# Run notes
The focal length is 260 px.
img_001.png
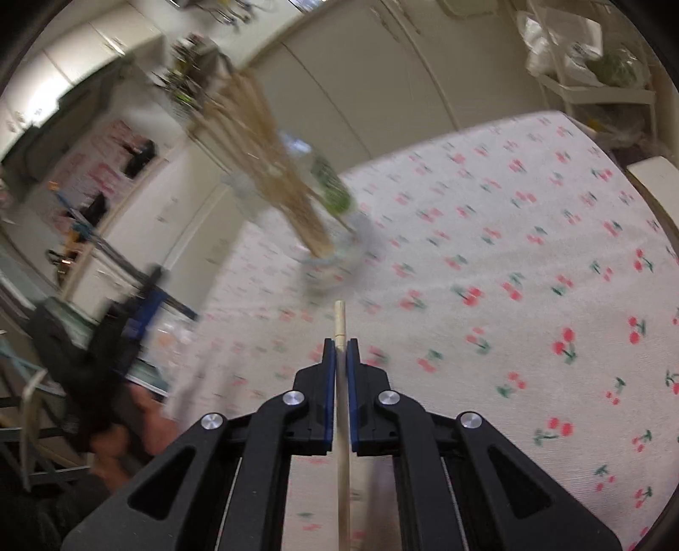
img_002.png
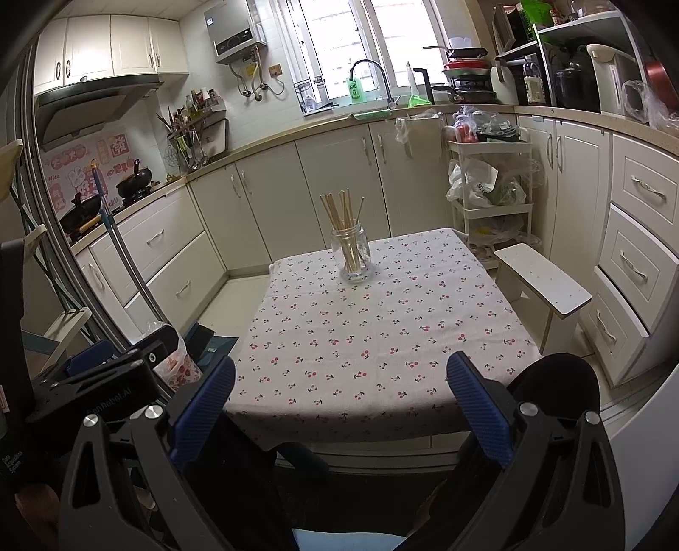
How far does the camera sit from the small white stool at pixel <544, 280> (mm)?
approximately 645 mm
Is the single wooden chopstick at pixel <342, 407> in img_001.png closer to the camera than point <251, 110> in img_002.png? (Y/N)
Y
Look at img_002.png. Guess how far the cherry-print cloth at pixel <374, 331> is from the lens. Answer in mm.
approximately 449 mm
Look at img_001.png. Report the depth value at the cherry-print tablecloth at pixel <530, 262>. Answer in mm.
approximately 126 mm
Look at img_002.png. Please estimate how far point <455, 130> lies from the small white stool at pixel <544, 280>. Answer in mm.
approximately 635 mm
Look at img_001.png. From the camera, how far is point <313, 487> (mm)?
approximately 122 mm
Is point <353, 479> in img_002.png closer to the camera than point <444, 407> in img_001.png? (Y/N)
N
